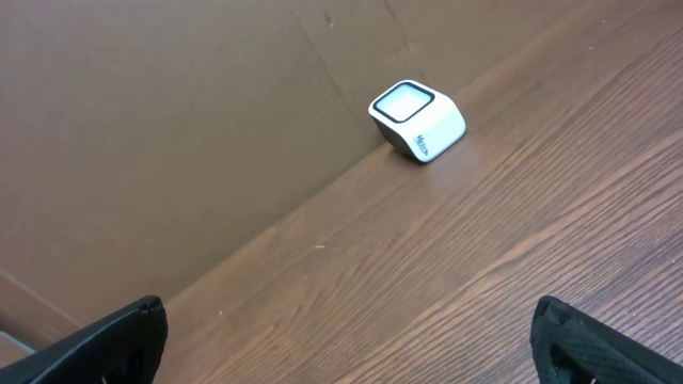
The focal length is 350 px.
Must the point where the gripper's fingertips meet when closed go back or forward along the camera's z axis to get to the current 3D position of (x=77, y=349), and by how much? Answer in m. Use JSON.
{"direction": "back", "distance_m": 0.031}

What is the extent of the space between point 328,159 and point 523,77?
350mm

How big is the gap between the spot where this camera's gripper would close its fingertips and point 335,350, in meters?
0.255

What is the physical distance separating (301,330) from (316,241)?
0.495 feet

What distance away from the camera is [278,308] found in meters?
0.425

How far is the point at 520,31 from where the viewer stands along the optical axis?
0.636 m

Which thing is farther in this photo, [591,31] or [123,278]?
[123,278]

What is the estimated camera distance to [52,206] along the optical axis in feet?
1.885

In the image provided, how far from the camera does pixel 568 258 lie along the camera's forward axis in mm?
265

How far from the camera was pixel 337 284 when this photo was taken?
39.8 cm

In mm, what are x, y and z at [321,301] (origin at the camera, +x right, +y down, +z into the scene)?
(-24, 122, 390)

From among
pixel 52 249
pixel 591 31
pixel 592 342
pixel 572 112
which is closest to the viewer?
pixel 592 342

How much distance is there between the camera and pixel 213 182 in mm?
618

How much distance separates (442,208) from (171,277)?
21.39 inches

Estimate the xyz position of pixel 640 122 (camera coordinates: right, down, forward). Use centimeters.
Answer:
(28.8, -6.9, 33.2)

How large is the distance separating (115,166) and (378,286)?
487 millimetres

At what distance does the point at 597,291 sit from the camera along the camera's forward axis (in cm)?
23.5

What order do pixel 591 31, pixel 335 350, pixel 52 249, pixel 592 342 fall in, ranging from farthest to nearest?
pixel 52 249 → pixel 591 31 → pixel 335 350 → pixel 592 342

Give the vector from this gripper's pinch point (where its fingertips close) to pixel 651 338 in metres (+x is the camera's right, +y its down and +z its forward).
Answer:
(0.180, 0.051, 0.104)

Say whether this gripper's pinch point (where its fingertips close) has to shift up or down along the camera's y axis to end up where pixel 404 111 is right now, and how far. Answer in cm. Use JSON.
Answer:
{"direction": "up", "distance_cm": 15.3}

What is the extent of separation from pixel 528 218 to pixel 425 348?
0.152 meters

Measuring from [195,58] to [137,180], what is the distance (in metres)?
0.231

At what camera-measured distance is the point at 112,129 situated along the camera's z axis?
550 millimetres

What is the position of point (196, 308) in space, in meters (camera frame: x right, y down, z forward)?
(-0.230, 0.182, 0.543)

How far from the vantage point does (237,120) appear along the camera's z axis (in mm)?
586

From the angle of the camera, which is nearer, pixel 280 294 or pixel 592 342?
pixel 592 342
